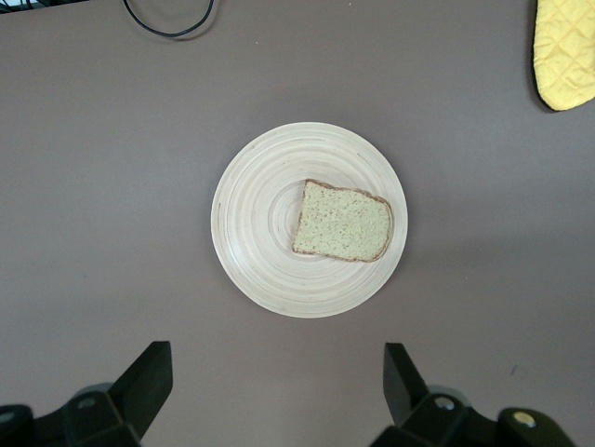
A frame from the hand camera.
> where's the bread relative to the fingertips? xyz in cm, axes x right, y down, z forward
[7.8, -6.8, 38.9]
